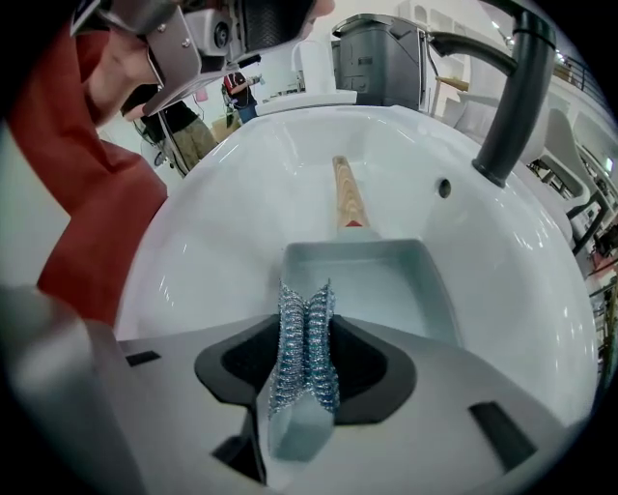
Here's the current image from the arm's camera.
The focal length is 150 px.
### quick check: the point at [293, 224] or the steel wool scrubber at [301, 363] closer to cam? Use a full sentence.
Measured from the camera, the closer of the point at [293, 224] and the steel wool scrubber at [301, 363] is the steel wool scrubber at [301, 363].

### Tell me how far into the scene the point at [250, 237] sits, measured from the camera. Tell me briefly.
The camera is separated from the point at [250, 237] by 0.16m.

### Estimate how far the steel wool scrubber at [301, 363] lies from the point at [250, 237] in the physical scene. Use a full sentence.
A straight line from the point at [250, 237] to the steel wool scrubber at [301, 363] would be 0.14m long.

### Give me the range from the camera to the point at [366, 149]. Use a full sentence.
Relative to the camera, the point at [366, 149] sits at a depth of 0.26m.

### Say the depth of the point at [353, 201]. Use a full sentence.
The estimated depth of the point at [353, 201] from the camera is 0.18m.

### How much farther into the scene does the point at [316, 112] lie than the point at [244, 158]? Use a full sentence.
The front-to-back separation from the point at [244, 158] back to the point at [316, 112] is 0.07m.

